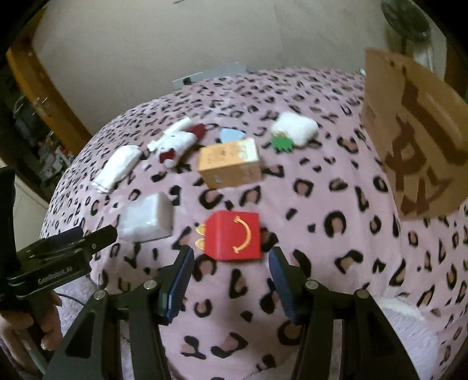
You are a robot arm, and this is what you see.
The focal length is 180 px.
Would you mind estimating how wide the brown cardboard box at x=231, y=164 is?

7.9 cm

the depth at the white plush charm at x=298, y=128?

24.9 cm

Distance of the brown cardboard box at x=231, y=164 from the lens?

22.2 cm

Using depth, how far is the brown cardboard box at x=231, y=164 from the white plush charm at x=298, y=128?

12.6 cm

